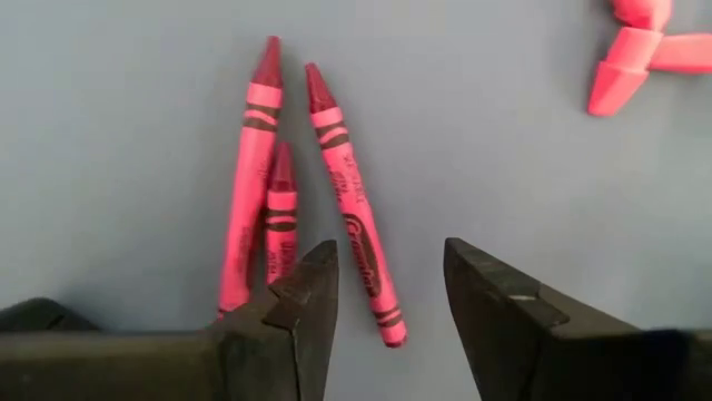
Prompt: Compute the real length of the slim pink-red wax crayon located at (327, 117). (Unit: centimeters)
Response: about 9.1 cm

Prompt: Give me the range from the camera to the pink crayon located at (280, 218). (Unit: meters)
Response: about 0.102 m

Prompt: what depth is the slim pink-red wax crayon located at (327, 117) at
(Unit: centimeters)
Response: about 9.7 cm

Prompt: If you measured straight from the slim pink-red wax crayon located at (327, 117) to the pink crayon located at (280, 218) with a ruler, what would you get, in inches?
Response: about 1.2 in

